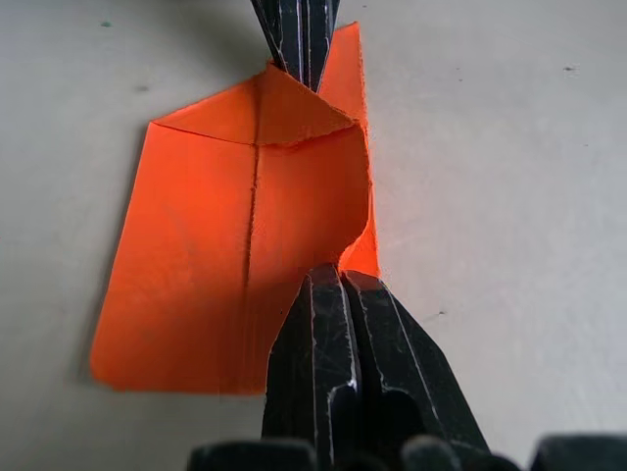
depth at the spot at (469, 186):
13.3 centimeters
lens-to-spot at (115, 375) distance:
8.9 centimeters
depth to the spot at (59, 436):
8.2 centimeters
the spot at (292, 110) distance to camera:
12.9 centimeters
